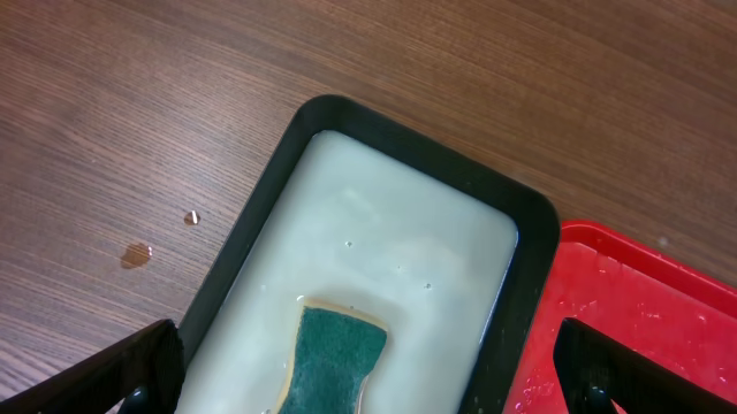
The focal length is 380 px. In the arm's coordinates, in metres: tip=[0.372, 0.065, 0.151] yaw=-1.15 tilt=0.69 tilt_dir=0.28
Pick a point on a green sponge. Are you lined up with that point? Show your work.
Green sponge: pixel (341, 338)
Spot straight below the gripper: (339, 311)
Error right in the image ≈ 0.002 m
Error up in the image ≈ -0.018 m
Image right, in the arm's axes = (cos(yaw), sin(yaw)) = (cos(-1.15), sin(-1.15)) = (0.408, -0.913)
Image up, in the arm's axes = (-sin(yaw), cos(yaw)) = (0.913, 0.408)
Move = error right × image right + error up × image up = 0.002 × (0.408, -0.913) + (-0.018) × (0.913, 0.408) = (-0.016, -0.009) m
Goal = tip + move = (0.372, 0.065) + (-0.016, -0.009) = (0.356, 0.056) m
Distance to move = √((-0.016)² + (-0.009)²) = 0.018 m
Lined up (within 0.02 m)? 0.018 < 0.02, so yes
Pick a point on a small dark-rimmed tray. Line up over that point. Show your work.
Small dark-rimmed tray: pixel (331, 113)
Spot straight below the gripper: (339, 311)
Error right in the image ≈ -0.011 m
Error up in the image ≈ 0.131 m
Image right, in the arm's axes = (cos(yaw), sin(yaw)) = (cos(-1.15), sin(-1.15)) = (0.408, -0.913)
Image up, in the arm's axes = (-sin(yaw), cos(yaw)) = (0.913, 0.408)
Move = error right × image right + error up × image up = -0.011 × (0.408, -0.913) + 0.131 × (0.913, 0.408) = (0.115, 0.063) m
Goal = tip + move = (0.372, 0.065) + (0.115, 0.063) = (0.487, 0.128) m
Distance to move = √(0.115² + 0.063²) = 0.131 m
Lined up before moving (within 0.02 m)? 0.131 ≥ 0.02, so no
